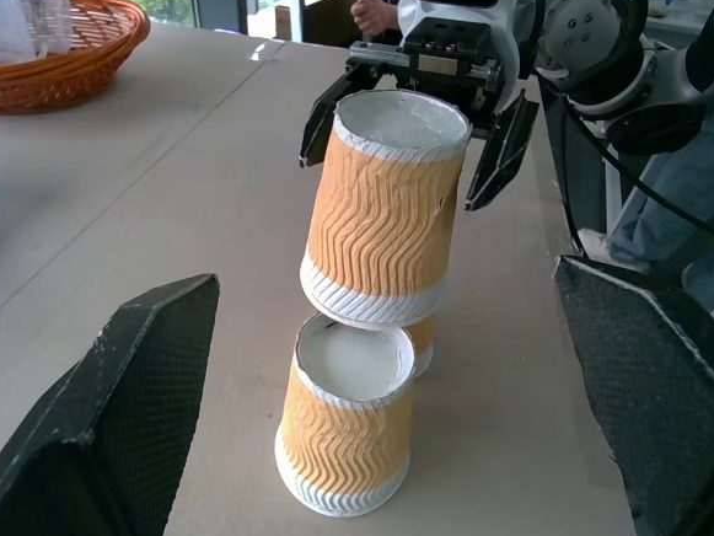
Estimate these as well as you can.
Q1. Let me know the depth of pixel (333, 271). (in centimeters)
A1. ~19.7 cm.

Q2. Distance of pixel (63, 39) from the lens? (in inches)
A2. ~21.9 in.

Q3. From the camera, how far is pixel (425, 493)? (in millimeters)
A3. ~244 mm.

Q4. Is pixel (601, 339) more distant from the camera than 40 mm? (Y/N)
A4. Y.

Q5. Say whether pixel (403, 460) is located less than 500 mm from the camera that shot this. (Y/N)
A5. Y.

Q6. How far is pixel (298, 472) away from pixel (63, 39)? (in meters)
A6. ~0.590 m.

